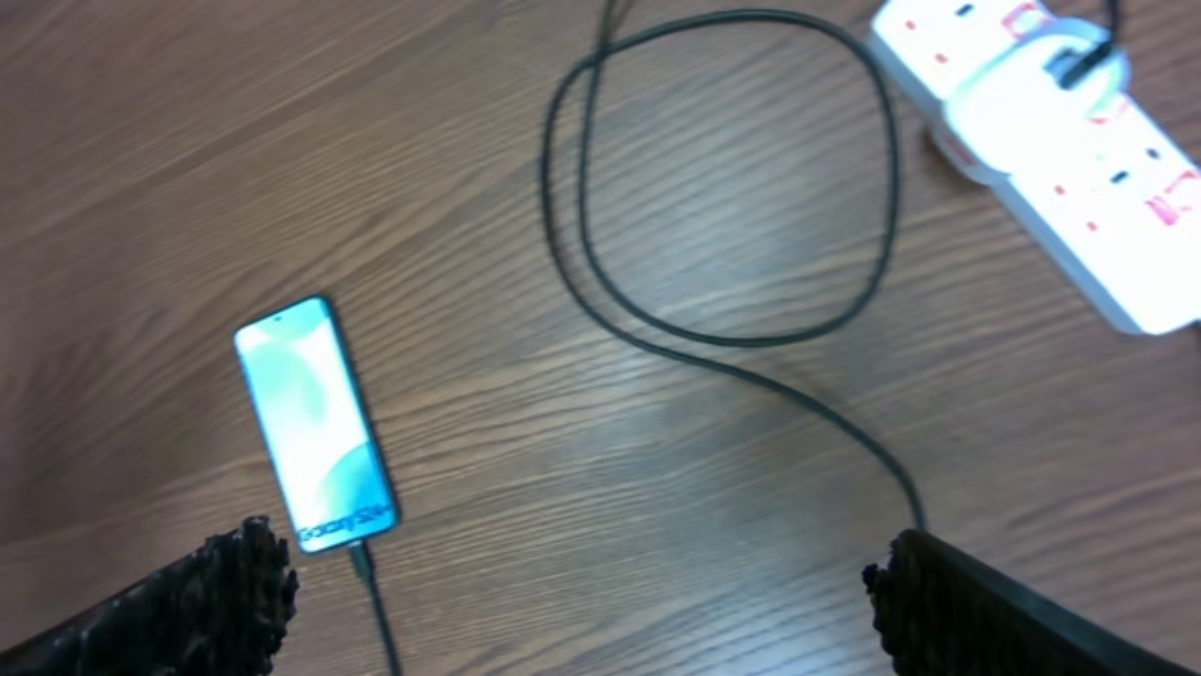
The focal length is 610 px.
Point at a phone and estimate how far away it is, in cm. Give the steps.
Location: (331, 472)
Edge pixels: (278, 310), (353, 540)
Size in pixels = √((353 − 278)² + (540 − 310)²) = 242 px
Real size ≈ 15.6 cm
Depth = focal length × real size / size in pixels = 610 × 15.6 / 242 = 39.3 cm
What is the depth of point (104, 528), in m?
0.437
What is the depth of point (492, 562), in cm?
37.6
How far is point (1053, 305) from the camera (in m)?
0.312
